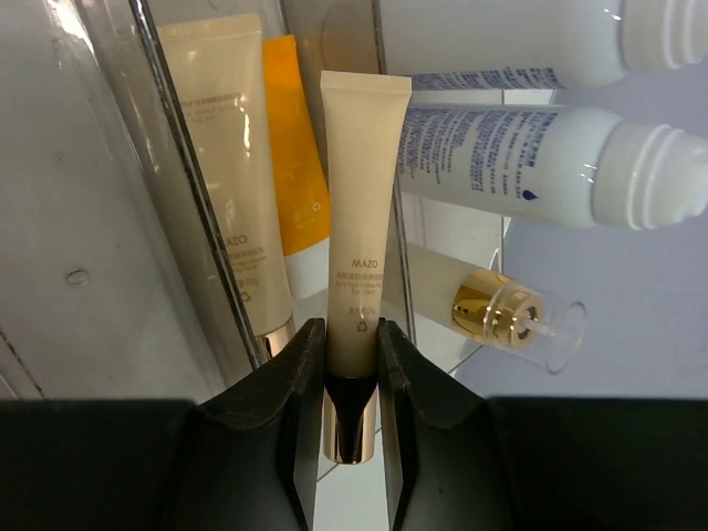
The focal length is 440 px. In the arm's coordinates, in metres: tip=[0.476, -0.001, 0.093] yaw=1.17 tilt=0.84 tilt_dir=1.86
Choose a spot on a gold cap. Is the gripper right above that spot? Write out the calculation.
Gold cap: at (350, 426)
Going straight down, the gripper lands at: (275, 282)
Gap right in the image ~ -0.020 m, after correcting for the viewing angle (in raw pixels, the point is right of the landing spot)
Gap up in the image ~ -0.017 m
Image right, in the arm's axes = (cos(yaw), sin(yaw)) = (cos(1.17), sin(1.17)) = (0.390, 0.921)
Image up, in the arm's axes = (-sin(yaw), cos(yaw)) = (-0.921, 0.390)
Move = gap right * image right + gap up * image up = -0.020 * (0.390, 0.921) + (-0.017) * (-0.921, 0.390) = (0.008, -0.025) m
Target = tip + move = (0.476, -0.001) + (0.008, -0.025) = (0.484, -0.026) m
Distance to move = sqrt(0.008**2 + (-0.025)**2) = 0.026 m
Lined up (within 0.02 m)? 0.026 >= 0.02, so no
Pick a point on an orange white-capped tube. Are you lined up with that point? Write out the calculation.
Orange white-capped tube: at (293, 177)
Going straight down, the gripper lands at: (275, 282)
Gap right in the image ~ 0.020 m
Gap up in the image ~ 0.041 m
Image right, in the arm's axes = (cos(yaw), sin(yaw)) = (cos(1.17), sin(1.17)) = (0.390, 0.921)
Image up, in the arm's axes = (-sin(yaw), cos(yaw)) = (-0.921, 0.390)
Move = gap right * image right + gap up * image up = 0.020 * (0.390, 0.921) + 0.041 * (-0.921, 0.390) = (-0.030, 0.034) m
Target = tip + move = (0.476, -0.001) + (-0.030, 0.034) = (0.446, 0.033) m
Distance to move = sqrt((-0.030)**2 + 0.034**2) = 0.045 m
Lined up (within 0.02 m)? 0.045 >= 0.02, so no
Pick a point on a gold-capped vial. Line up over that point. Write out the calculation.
Gold-capped vial: at (500, 312)
Going straight down, the gripper lands at: (275, 282)
Gap right in the image ~ 0.083 m
Gap up in the image ~ -0.020 m
Image right, in the arm's axes = (cos(yaw), sin(yaw)) = (cos(1.17), sin(1.17)) = (0.390, 0.921)
Image up, in the arm's axes = (-sin(yaw), cos(yaw)) = (-0.921, 0.390)
Move = gap right * image right + gap up * image up = 0.083 * (0.390, 0.921) + (-0.020) * (-0.921, 0.390) = (0.051, 0.069) m
Target = tip + move = (0.476, -0.001) + (0.051, 0.069) = (0.527, 0.068) m
Distance to move = sqrt(0.051**2 + 0.069**2) = 0.086 m
Lined up to begin with (within 0.02 m)? 0.086 >= 0.02, so no
